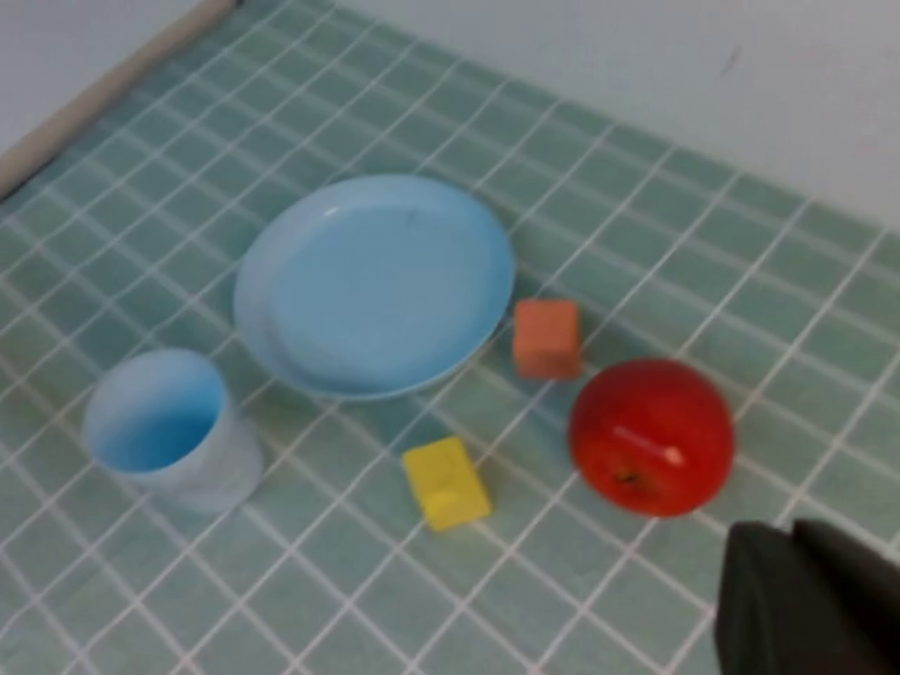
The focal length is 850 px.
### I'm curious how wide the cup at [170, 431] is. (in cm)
10.1 centimeters.

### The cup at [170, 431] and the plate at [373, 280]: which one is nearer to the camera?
The cup.

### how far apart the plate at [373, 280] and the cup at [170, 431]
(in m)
0.164 meters.

